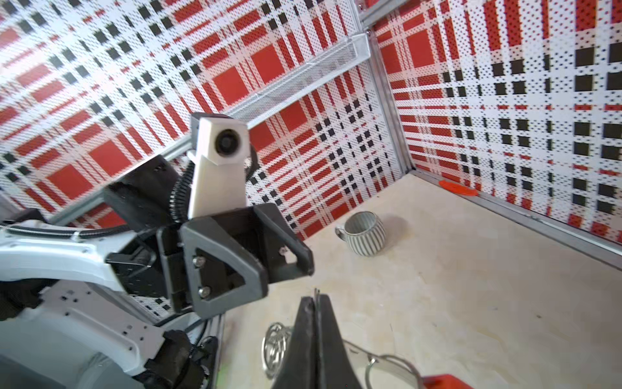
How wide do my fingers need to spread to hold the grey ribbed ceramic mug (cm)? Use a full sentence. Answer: The grey ribbed ceramic mug measures 9.5 centimetres across.
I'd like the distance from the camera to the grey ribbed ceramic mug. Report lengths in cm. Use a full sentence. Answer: In camera coordinates, the grey ribbed ceramic mug has a depth of 51.2 centimetres.
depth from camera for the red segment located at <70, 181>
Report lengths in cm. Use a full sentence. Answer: The red segment located at <70, 181> appears at a camera distance of 56.6 centimetres.
